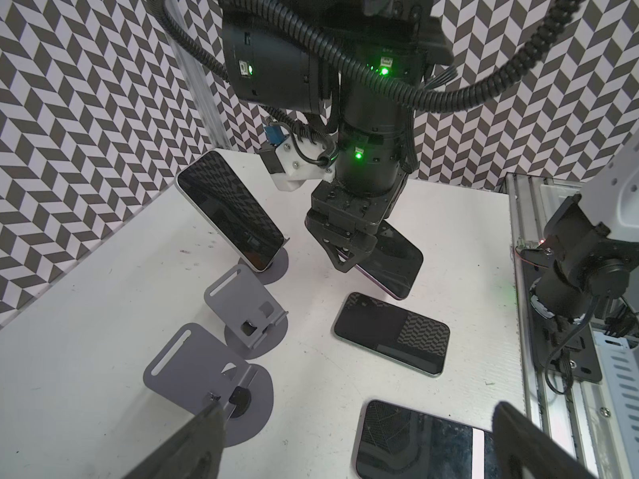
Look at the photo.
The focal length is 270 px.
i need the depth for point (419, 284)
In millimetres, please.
387 mm

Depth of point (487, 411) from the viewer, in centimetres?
26.4 cm

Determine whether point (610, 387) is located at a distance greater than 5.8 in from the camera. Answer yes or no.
Yes

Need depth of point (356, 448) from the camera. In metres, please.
0.263 m

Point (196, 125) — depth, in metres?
0.730 m

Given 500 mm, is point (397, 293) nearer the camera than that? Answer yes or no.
Yes

